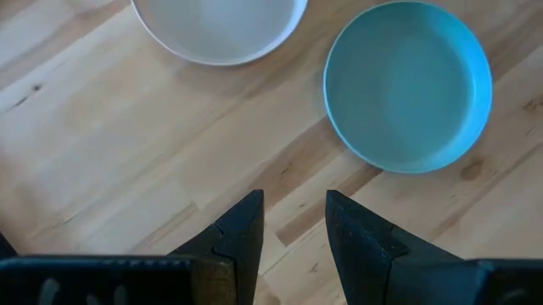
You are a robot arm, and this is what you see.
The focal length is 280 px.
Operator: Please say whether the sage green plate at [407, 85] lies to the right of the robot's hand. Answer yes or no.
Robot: Yes
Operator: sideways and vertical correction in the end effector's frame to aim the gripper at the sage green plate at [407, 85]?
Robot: The gripper should go 14.2 cm right and 2.4 cm up.
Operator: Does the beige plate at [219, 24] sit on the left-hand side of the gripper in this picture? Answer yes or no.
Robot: Yes
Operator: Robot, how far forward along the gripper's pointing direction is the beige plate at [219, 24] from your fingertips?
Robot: Roughly 23.2 cm.
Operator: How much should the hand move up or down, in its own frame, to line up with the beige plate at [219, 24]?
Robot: Nudge it 8.7 cm up.
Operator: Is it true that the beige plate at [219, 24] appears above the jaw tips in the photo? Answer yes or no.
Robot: Yes.
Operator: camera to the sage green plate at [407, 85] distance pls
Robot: Roughly 31.2 cm.
